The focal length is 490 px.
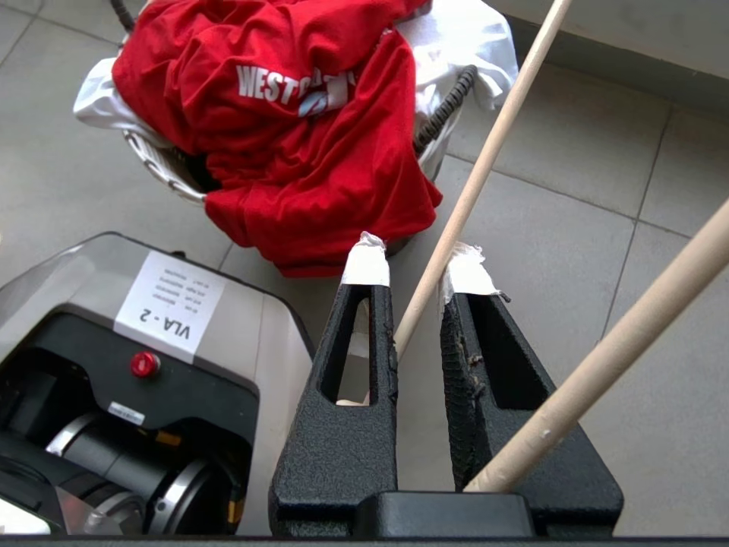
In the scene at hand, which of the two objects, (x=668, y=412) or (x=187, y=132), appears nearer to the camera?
(x=187, y=132)

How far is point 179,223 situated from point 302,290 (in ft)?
0.814

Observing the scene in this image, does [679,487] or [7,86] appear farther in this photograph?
[7,86]

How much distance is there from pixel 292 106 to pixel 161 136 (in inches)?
6.98

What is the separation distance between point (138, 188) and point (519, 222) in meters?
0.646

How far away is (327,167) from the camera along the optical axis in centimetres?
45.5

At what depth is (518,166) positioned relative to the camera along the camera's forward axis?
808 mm

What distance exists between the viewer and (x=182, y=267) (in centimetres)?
54.8

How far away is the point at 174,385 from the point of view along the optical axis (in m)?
0.522

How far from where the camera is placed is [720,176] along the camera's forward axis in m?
0.767

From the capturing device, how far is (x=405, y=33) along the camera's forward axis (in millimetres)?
463

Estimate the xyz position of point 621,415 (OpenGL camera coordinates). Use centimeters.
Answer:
(36.9, -20.5, -70.1)

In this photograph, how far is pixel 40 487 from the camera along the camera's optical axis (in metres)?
0.338

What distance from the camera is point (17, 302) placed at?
22.02 inches

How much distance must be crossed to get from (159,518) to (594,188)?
754 mm

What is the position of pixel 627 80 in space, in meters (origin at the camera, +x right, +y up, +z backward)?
(0.435, 0.320, -0.808)

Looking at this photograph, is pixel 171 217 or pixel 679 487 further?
pixel 171 217

